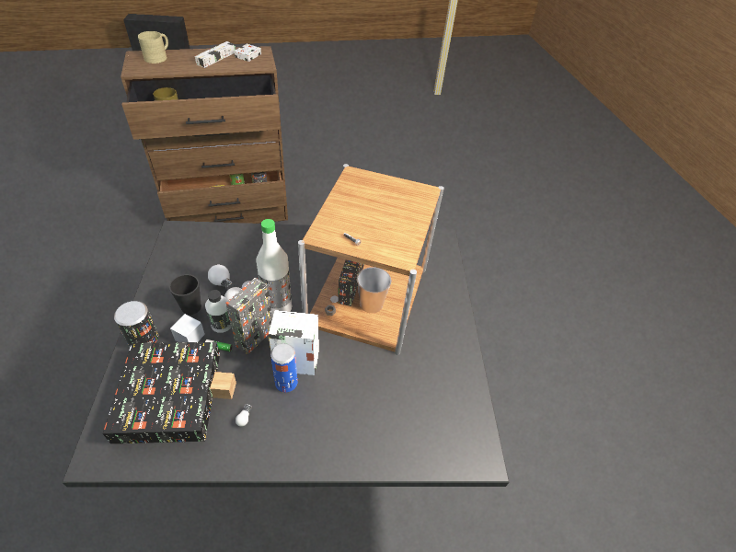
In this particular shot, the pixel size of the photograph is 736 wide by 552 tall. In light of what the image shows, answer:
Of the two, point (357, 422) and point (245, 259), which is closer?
point (357, 422)

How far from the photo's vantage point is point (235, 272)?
138.6 cm

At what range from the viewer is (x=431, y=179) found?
9.545 ft

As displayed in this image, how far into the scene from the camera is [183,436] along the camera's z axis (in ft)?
3.38

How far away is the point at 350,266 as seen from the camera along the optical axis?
4.184ft

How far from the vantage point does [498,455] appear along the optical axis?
3.523 ft

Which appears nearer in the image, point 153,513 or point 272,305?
point 272,305

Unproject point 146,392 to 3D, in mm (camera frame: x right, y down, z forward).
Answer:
(-486, 256, 1066)

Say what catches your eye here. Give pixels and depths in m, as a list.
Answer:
- cup [184,287]: 1.271 m
- box [297,338]: 1.067 m
- block [188,329]: 1.184 m

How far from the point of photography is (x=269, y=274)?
116.1 centimetres

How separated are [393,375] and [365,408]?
111mm

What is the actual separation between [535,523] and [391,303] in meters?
0.97

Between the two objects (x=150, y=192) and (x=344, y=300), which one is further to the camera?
(x=150, y=192)

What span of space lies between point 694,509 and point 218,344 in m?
1.73

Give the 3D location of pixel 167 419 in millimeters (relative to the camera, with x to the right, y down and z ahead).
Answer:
(-424, 303, 1028)

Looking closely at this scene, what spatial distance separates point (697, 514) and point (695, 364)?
67.9 cm

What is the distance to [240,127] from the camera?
1.93 metres

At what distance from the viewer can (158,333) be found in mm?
1232
